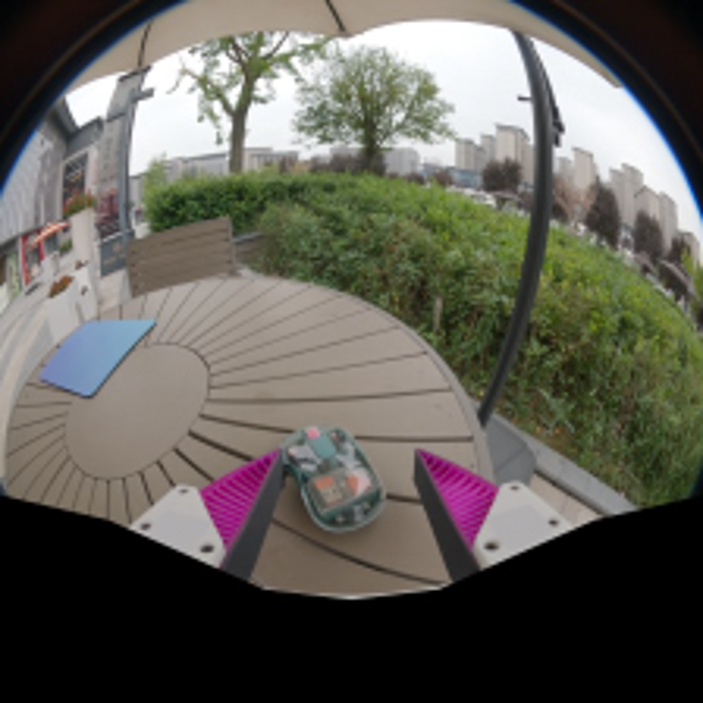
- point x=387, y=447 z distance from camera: 234 mm
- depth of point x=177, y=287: 548 mm
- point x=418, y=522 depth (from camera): 172 mm
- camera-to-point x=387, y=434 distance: 246 mm
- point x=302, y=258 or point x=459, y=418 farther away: point x=302, y=258
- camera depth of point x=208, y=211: 2725 mm
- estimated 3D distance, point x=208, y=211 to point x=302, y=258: 1641 mm
